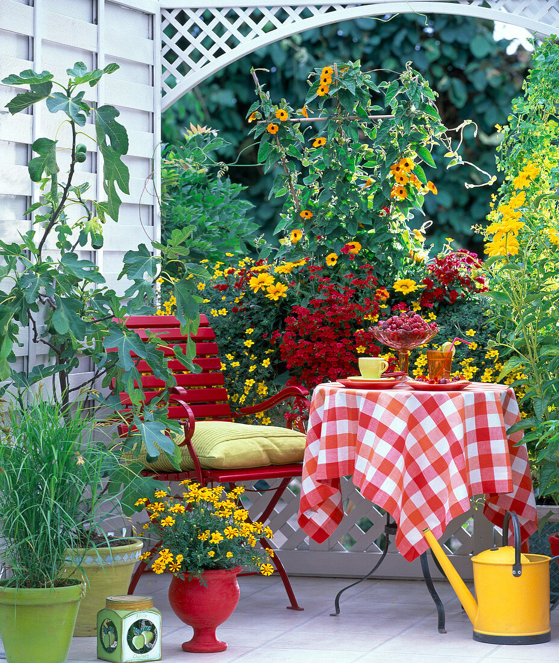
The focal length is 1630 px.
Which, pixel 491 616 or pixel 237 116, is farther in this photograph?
pixel 237 116

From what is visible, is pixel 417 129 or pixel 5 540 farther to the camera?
pixel 417 129

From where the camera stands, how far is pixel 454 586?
509 cm

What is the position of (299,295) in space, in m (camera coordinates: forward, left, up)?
(7.09, -0.08, 0.16)

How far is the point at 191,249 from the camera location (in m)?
8.56

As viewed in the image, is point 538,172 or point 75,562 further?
point 538,172

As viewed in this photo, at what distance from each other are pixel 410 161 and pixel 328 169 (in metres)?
0.36

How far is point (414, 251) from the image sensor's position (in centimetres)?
739

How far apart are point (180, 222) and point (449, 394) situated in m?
4.02

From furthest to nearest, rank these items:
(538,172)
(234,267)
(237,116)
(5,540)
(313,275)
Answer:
(237,116), (234,267), (313,275), (538,172), (5,540)

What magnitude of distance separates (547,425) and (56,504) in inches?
64.5

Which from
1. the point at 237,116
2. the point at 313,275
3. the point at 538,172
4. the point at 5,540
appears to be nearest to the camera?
the point at 5,540

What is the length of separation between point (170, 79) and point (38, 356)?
2.18 meters

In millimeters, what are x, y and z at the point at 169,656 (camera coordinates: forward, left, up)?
(4824, 325, -958)

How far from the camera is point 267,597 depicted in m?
6.05

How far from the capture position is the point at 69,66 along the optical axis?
6.41 m

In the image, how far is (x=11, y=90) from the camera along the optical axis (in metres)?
5.68

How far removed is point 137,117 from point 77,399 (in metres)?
2.25

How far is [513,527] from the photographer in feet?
16.4

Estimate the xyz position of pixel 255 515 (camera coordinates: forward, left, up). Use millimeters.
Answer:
(6918, 103, -779)

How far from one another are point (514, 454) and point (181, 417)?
1.59m

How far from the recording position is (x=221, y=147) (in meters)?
10.9

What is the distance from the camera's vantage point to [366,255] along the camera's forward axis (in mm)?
7200
